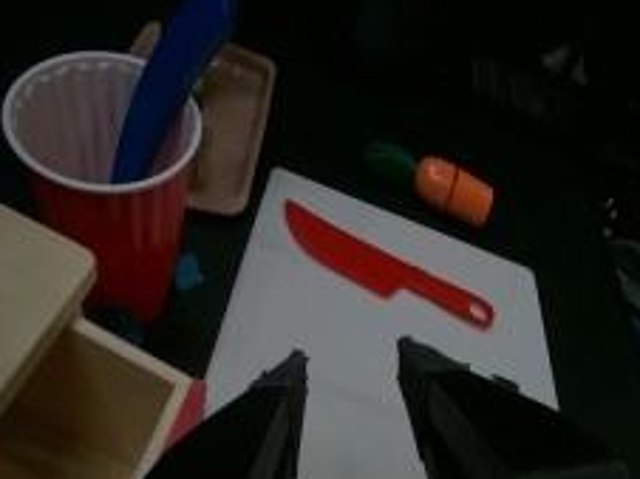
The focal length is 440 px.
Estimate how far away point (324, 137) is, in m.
0.476
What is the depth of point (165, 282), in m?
0.296
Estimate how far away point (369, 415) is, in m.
0.314
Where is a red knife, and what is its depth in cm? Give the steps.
Position in the image: (369, 267)
Endpoints: (286, 222), (485, 325)
Size in the image = sqrt((485 - 286)^2 + (325 - 222)^2) = 224 px
True size ≈ 18.9 cm
Distance from the camera = focal length * true size / size in the image = 440 * 18.9 / 224 = 37.1 cm
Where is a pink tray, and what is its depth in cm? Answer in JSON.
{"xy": [233, 94], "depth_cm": 47.1}
